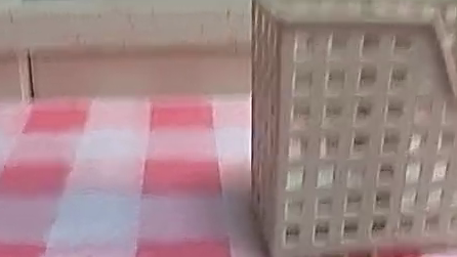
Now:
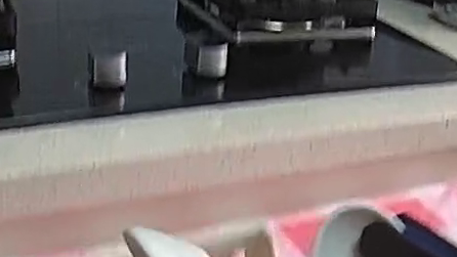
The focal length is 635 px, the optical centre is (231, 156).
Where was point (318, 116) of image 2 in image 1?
out of view
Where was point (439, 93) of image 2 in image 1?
out of view
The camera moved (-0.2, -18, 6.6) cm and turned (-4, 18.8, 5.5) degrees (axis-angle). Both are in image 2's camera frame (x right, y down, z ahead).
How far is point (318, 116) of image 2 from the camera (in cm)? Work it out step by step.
Match in image 1: out of view, so can't triangulate
Estimated depth ~ 59.9 cm
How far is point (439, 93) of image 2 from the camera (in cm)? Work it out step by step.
Match in image 1: out of view, so can't triangulate
Estimated depth ~ 68.5 cm
